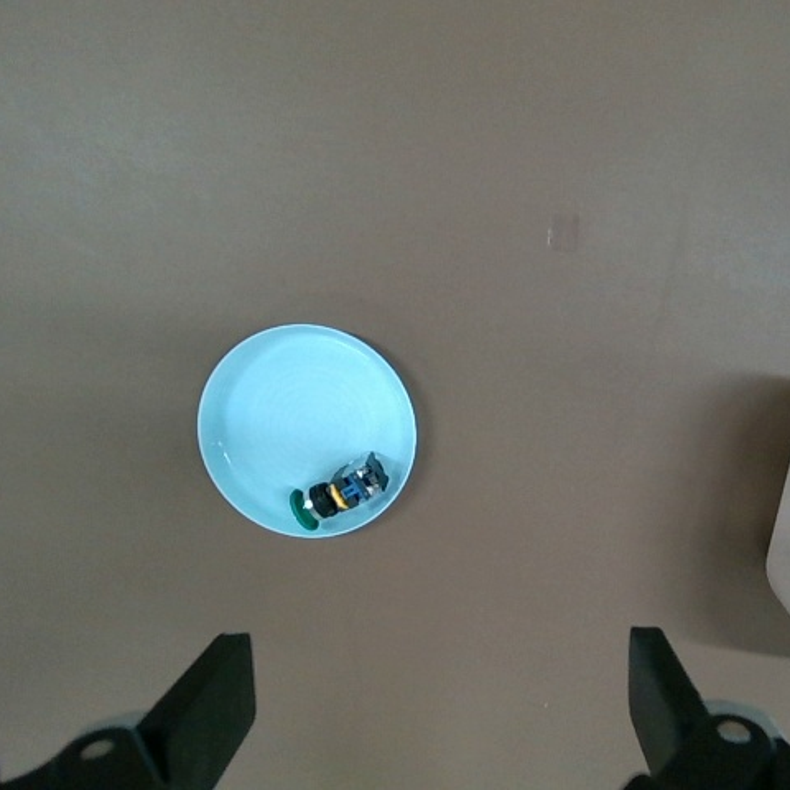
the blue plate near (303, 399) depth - 22 inches
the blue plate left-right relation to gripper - left
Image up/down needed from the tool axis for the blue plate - up
